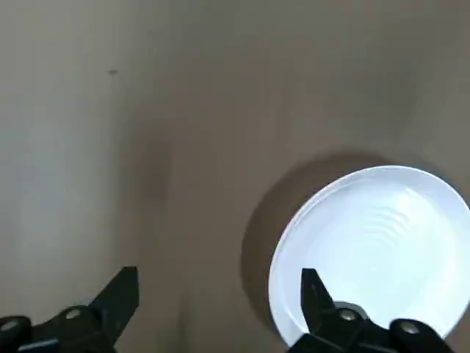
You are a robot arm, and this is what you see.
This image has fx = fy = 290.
<question>Side offset from my fingertips to the plate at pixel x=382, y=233 in centimeters?</question>
<answer>Right by 13.2cm.</answer>
<question>Distance the end effector must still advance to come level with the plate in centimeters?</question>
<answer>8.8cm.</answer>
